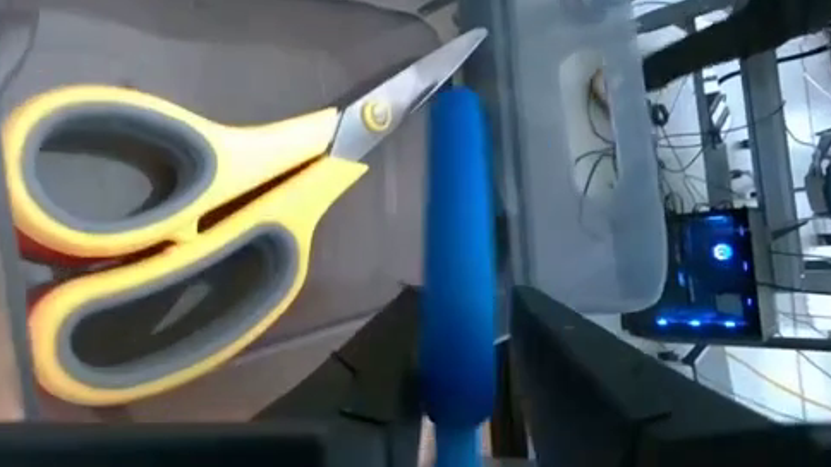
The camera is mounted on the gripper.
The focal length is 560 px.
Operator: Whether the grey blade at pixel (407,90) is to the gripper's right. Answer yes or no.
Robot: No
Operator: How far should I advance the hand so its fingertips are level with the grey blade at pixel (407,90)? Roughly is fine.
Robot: 12 cm
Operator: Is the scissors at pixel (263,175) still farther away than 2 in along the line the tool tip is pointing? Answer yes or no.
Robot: Yes
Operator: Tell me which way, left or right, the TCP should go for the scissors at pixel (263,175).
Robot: Left
